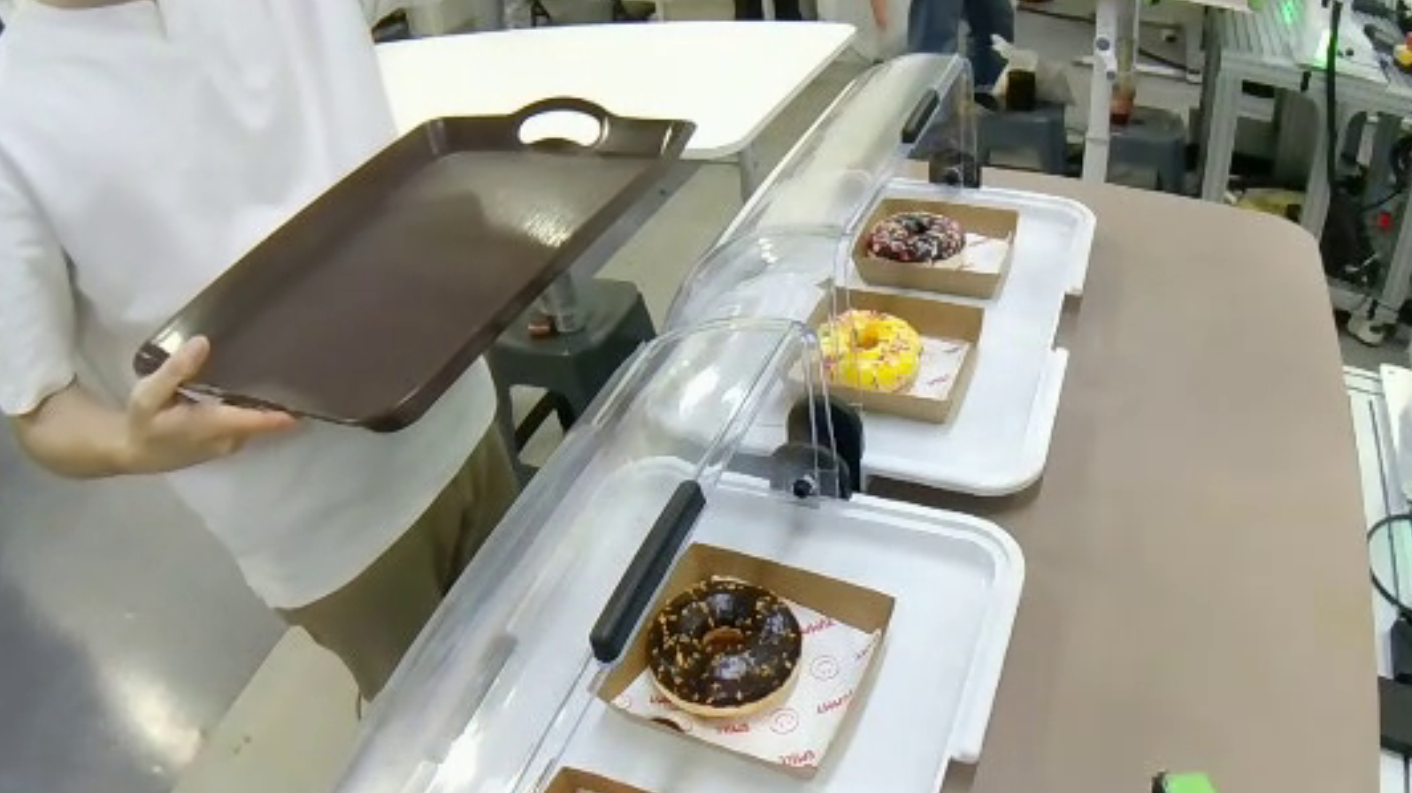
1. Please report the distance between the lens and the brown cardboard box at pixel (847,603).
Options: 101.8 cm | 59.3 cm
59.3 cm
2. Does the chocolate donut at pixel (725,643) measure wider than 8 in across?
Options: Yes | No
No
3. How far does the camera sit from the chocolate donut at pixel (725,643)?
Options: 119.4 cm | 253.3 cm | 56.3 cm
56.3 cm
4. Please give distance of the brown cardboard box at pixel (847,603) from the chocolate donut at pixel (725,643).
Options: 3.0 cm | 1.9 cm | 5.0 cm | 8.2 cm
8.2 cm
